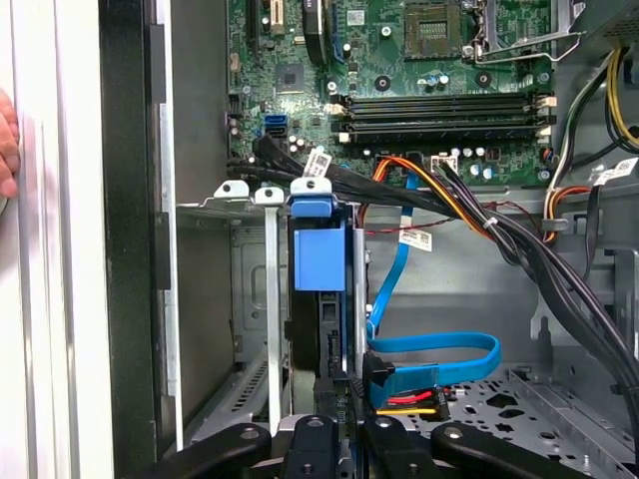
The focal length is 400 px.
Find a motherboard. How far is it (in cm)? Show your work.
Location: (366, 80)
Edges: (230, 93), (551, 93)
Apparent size = 551 - 230 = 321 px
Real size ≈ 24.2 cm
Depth = focal length × real size / apparent size = 400 × 24.2 / 321 = 30.2 cm
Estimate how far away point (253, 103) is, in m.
0.313
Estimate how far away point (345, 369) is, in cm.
17.6
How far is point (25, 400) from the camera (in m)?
0.356
